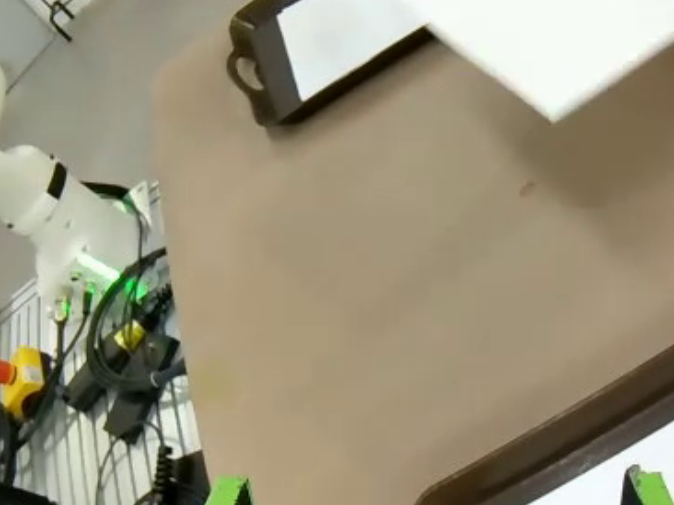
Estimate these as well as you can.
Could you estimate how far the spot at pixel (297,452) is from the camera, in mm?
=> Roughly 520 mm.
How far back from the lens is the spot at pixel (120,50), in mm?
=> Somewhere near 3621 mm.
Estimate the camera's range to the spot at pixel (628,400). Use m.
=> 0.389 m from the camera.
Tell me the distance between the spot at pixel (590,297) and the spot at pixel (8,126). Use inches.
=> Roughly 173.9 in.
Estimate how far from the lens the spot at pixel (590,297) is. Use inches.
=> That's 18.0 in.
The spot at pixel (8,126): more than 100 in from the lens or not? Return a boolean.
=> True
